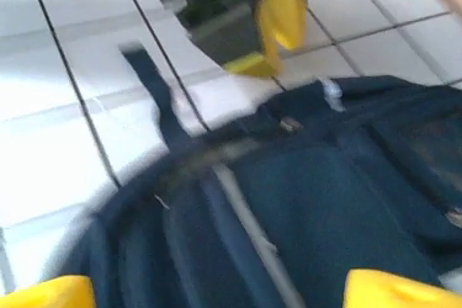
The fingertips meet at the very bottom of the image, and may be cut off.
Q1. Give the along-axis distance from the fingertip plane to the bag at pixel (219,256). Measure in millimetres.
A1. 161

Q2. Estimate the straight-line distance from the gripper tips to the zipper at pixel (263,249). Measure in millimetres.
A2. 218

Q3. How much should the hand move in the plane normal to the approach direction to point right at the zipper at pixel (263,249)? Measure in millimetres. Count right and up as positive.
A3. [33, -135]

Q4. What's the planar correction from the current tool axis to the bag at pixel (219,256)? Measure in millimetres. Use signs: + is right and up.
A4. [5, -136]

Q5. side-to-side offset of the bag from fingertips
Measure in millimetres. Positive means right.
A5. 5

